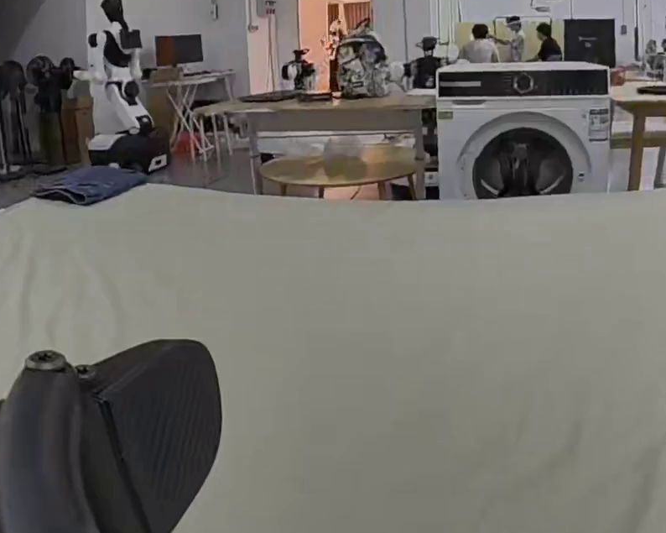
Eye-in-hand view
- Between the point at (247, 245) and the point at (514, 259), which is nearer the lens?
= point at (514, 259)
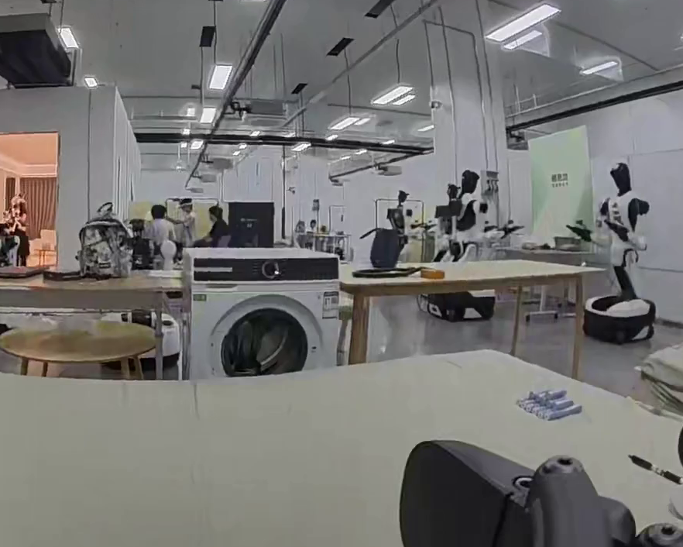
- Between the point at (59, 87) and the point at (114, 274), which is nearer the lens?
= point at (114, 274)
